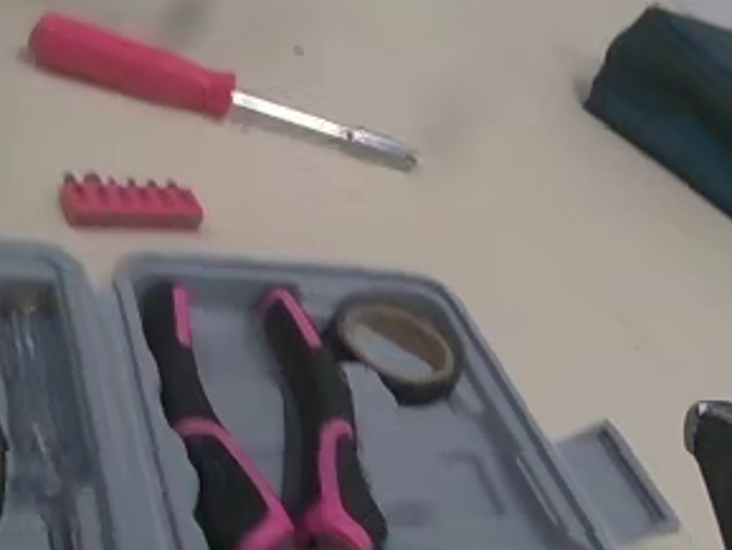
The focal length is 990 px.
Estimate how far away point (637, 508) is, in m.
0.279
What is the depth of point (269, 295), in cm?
30.4
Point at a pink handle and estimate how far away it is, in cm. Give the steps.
Position in the image: (72, 49)
Opposite edges: (30, 33), (232, 101)
Apparent size = sqrt((232 - 30)**2 + (101 - 33)**2) = 213 px
True size ~ 8.4 cm
Distance from the camera = focal length * true size / apparent size = 990 * 8.4 / 213 = 39.0 cm
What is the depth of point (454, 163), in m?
0.455
